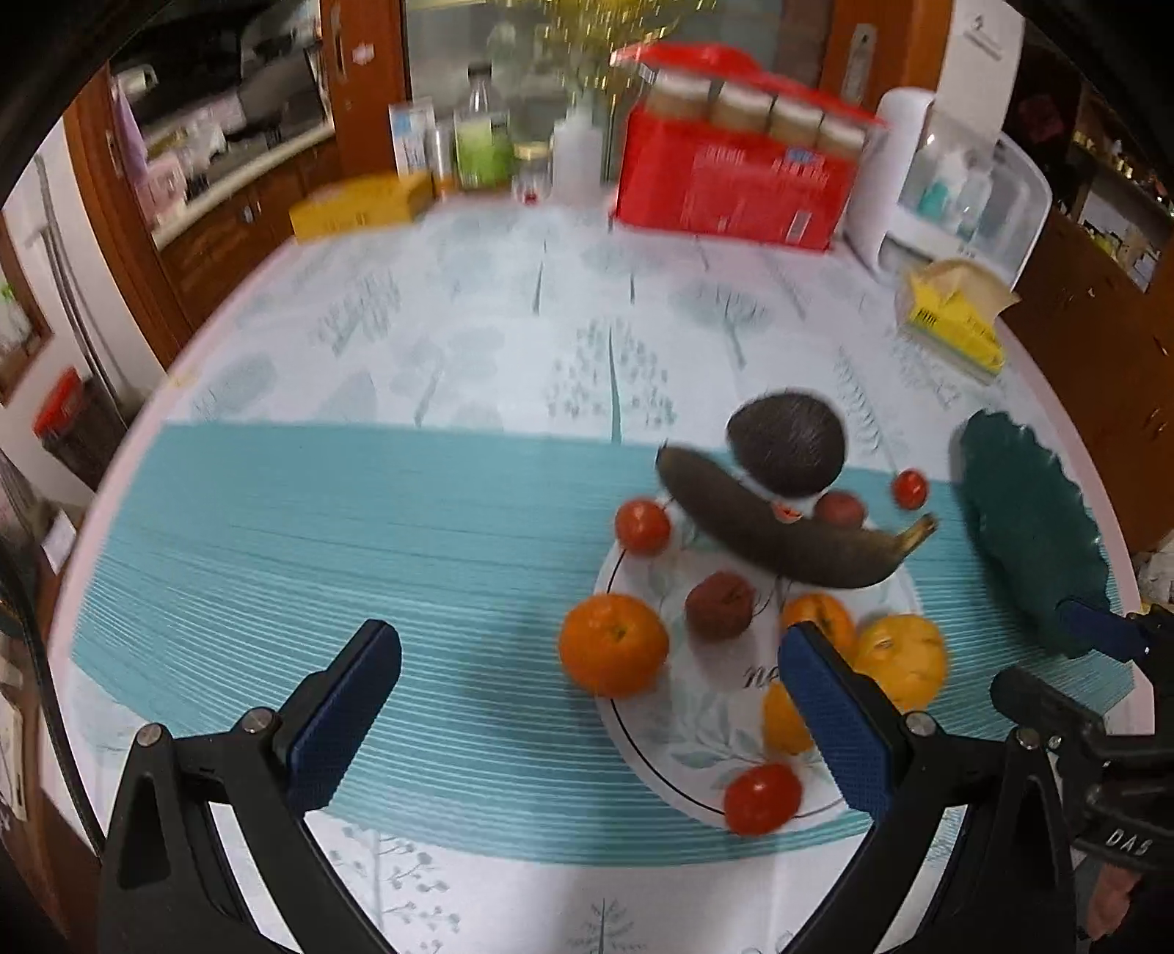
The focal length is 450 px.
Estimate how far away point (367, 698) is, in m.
0.089
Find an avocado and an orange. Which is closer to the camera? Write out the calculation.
Avocado: at (789, 439), depth ~ 22.0 cm
Orange: at (613, 643), depth ~ 17.0 cm
Compare the depths: 17.0 < 22.0
Answer: orange
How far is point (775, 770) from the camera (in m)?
0.153
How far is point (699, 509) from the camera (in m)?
0.214
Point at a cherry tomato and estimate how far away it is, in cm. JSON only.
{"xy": [764, 796], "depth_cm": 14.3}
